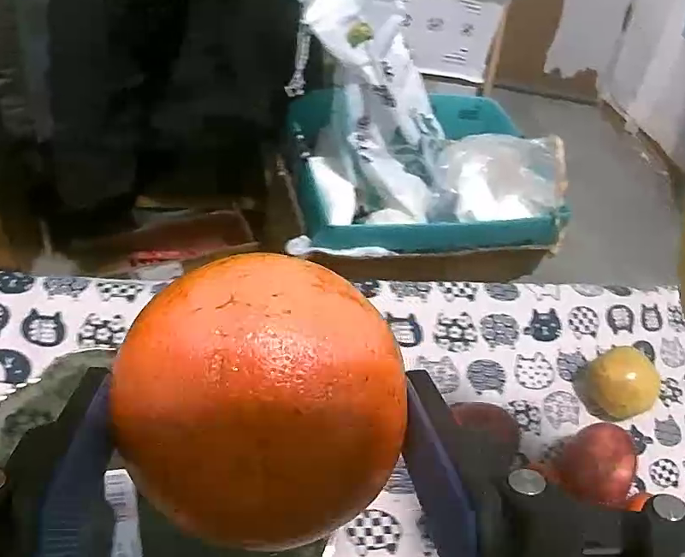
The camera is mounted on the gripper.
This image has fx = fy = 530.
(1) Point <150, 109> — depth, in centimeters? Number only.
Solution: 59.1
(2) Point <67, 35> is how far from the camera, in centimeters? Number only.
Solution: 41.9
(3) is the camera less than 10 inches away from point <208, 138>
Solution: no
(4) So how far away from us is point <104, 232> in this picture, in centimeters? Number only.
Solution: 80.8
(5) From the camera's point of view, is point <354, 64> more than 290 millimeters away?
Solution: yes
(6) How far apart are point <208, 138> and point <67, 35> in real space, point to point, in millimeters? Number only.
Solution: 250
